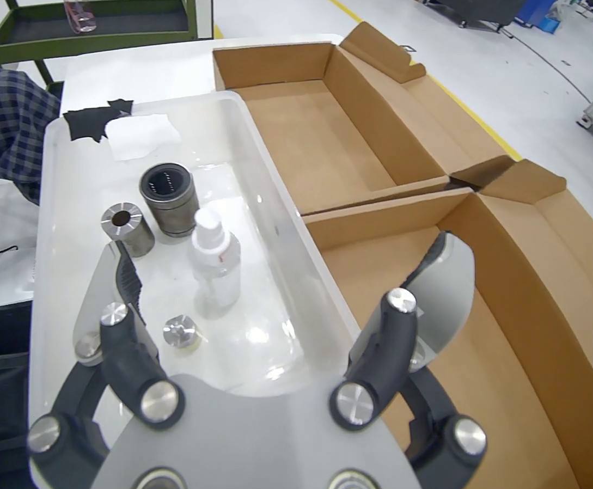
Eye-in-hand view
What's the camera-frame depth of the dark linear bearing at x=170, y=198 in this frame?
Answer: 0.23 m
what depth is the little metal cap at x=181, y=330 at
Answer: 0.20 m
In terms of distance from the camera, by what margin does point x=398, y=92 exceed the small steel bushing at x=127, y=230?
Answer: 0.23 m
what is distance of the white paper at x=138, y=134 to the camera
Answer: 0.26 m
